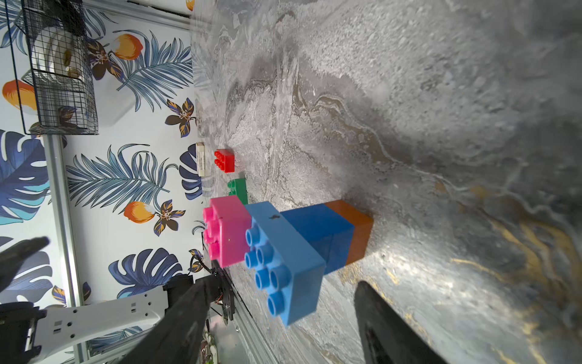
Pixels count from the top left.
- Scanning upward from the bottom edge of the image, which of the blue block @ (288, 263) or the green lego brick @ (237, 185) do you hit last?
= the green lego brick
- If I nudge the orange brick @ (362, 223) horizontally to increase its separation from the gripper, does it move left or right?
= right
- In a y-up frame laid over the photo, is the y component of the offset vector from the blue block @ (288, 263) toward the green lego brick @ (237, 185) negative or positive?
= positive
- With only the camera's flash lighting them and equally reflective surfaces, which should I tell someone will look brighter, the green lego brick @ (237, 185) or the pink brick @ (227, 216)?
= the pink brick
